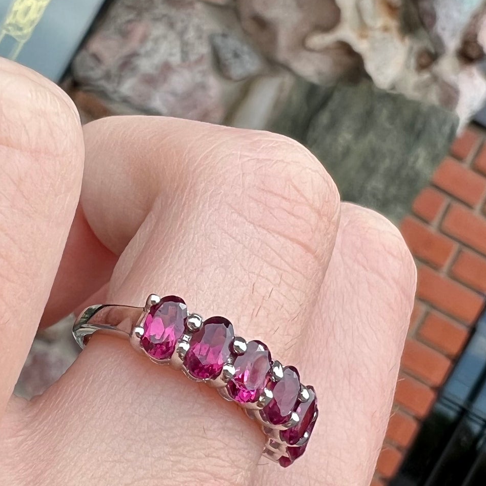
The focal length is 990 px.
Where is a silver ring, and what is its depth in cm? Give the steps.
Position in the image: (215, 365)
Edge pixels: (93, 305), (315, 422)
Size in the image = √((315 − 93)² + (422 − 305)²) = 251 px
Physical size ≈ 1.9 cm
Depth = focal length × physical size ÷ size in the image = 990 × 1.9 ÷ 251 = 7.5 cm
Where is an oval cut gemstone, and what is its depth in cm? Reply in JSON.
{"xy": [210, 348], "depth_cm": 7.2}
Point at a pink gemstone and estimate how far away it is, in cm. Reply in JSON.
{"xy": [250, 373], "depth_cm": 7.4}
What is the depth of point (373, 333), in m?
0.092
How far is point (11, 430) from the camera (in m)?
0.075
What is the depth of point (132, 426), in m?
0.073
